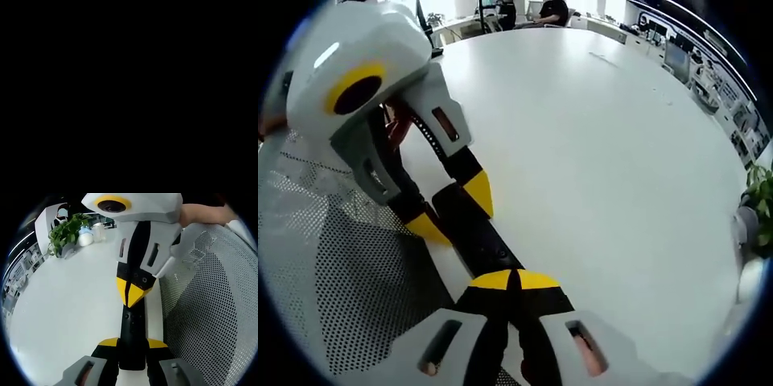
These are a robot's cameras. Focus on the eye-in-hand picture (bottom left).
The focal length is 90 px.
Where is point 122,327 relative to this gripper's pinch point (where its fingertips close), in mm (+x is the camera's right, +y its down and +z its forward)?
(-16, 3, 8)

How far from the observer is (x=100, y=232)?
40.8cm

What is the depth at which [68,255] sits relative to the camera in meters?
0.365

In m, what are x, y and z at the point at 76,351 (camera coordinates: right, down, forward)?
(-0.105, 0.104, 0.104)

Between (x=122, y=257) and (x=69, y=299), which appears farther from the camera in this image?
(x=69, y=299)

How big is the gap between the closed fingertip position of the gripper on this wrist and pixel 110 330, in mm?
40

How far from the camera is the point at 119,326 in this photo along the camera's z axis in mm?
140

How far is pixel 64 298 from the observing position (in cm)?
17.8

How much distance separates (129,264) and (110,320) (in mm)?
103

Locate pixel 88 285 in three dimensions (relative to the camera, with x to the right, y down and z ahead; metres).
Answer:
(-0.119, -0.025, 0.202)

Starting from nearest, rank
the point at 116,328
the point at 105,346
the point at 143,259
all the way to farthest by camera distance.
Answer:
the point at 105,346 < the point at 143,259 < the point at 116,328

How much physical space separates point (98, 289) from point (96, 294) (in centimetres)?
1.6

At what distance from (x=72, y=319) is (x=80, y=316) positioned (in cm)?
2.4

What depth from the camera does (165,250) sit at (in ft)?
0.243

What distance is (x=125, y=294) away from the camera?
0.471 feet

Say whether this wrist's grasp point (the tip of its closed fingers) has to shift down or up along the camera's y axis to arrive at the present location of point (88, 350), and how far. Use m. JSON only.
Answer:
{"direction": "down", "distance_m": 0.046}

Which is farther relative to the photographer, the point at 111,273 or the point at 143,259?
the point at 111,273

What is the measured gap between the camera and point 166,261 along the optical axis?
0.270ft

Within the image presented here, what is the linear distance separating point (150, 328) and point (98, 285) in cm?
15.8

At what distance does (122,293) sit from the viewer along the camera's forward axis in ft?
0.479

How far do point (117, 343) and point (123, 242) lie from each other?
0.440 feet

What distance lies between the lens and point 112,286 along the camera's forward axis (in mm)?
198

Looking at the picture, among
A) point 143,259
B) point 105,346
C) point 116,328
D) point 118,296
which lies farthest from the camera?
point 118,296

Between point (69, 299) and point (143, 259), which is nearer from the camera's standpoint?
point (143, 259)

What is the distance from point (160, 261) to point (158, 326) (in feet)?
0.352

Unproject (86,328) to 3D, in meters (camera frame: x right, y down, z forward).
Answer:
(-0.089, 0.063, 0.135)

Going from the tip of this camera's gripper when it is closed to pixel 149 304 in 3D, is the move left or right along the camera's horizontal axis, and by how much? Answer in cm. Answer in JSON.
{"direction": "right", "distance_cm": 3.5}
